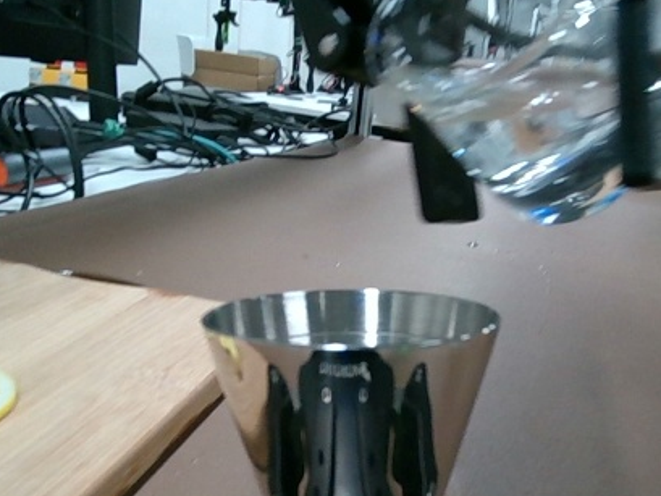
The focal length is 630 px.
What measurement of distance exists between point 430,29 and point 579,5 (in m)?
0.042

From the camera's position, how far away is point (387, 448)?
0.084m

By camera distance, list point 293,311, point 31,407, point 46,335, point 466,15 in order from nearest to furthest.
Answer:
1. point 293,311
2. point 466,15
3. point 31,407
4. point 46,335

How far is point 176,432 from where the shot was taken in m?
0.259

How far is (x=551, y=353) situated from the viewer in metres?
0.378

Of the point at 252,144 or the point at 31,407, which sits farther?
the point at 252,144

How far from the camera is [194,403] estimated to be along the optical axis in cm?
27.1

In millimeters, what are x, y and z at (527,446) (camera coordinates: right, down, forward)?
(91, 92, 276)

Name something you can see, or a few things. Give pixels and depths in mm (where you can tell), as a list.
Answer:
- tilted glass (534, 78)
- steel cup (353, 369): 82 mm

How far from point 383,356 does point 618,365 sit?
0.338 meters

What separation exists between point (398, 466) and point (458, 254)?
1.655 ft

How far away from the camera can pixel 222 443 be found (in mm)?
263

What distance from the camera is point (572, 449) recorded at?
0.902 ft

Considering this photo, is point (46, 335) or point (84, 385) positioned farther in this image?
point (46, 335)

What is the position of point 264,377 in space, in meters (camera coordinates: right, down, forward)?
(-0.009, 0.018, 0.086)

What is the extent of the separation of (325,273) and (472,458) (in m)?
0.242

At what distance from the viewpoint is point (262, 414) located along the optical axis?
87 mm

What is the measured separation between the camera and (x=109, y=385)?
270 mm
